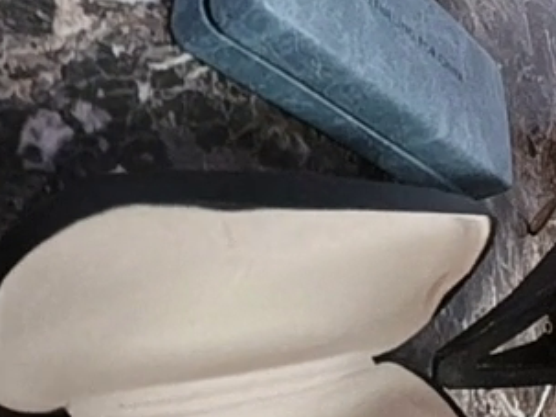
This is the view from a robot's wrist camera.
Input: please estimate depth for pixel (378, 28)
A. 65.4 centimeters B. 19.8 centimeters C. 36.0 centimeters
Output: B. 19.8 centimeters
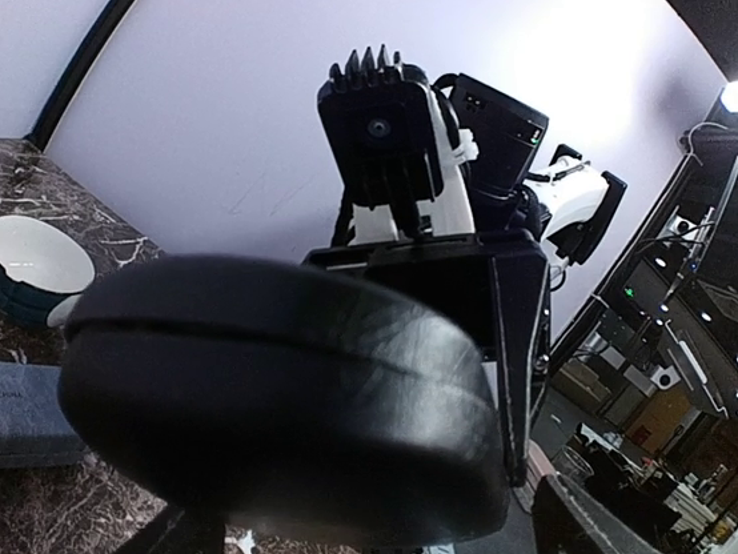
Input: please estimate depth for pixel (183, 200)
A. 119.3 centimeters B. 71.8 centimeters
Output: B. 71.8 centimeters
